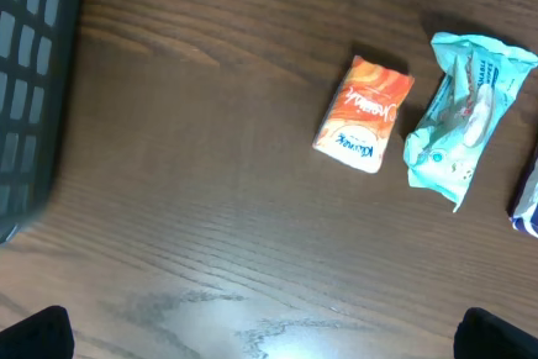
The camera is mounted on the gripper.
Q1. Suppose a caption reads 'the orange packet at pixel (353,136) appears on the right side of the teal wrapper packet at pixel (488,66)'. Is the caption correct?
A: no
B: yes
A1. A

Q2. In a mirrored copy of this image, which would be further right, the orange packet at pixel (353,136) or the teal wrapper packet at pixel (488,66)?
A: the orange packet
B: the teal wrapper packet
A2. A

